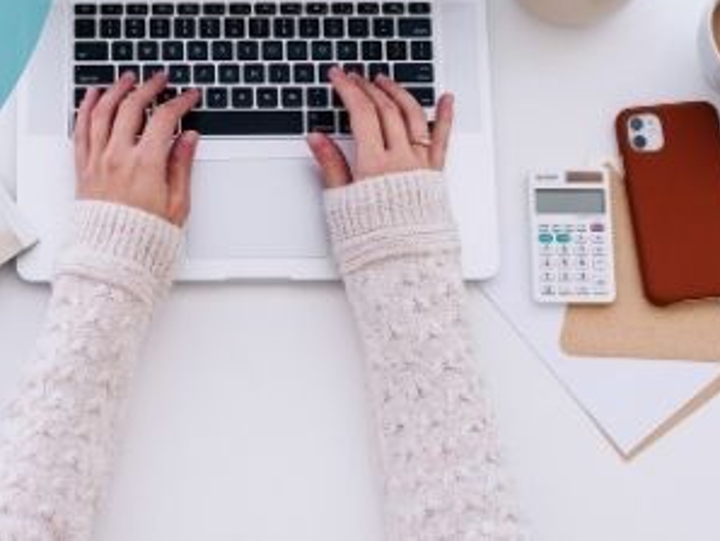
The longest visible dimension of the laptop keyboard is 27 cm.
The vector from the laptop keyboard at (257, 56) to the beige envelope at (655, 324) has a length of 36 cm.
